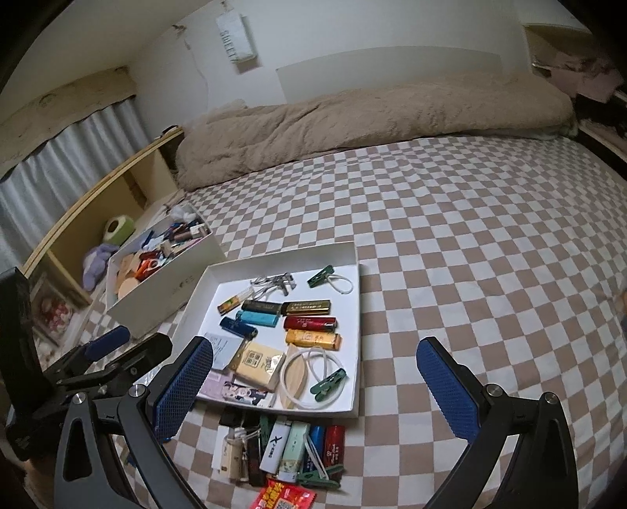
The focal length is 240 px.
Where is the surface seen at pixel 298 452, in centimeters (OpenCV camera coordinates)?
(-2.1, 20.8, 21.6)

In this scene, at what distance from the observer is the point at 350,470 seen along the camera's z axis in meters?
0.196

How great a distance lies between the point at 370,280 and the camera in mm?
389

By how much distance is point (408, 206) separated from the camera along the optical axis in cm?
50.0

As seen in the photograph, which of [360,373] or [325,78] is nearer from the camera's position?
[360,373]

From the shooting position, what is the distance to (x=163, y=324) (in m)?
0.460

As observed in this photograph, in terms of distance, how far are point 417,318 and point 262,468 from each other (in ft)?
0.927

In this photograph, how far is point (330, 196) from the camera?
24.21 inches

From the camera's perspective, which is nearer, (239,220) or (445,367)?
(445,367)

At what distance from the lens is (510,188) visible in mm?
435

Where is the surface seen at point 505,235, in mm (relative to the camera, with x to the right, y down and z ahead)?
(361, -63, 354)

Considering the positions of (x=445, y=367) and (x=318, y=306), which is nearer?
(x=445, y=367)

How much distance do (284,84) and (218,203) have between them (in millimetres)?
683

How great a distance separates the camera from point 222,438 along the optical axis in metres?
0.238

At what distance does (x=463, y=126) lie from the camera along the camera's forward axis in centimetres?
64.7

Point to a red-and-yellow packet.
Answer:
[282,496]

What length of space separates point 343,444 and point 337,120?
97.3 centimetres

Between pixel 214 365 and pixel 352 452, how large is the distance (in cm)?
23.6
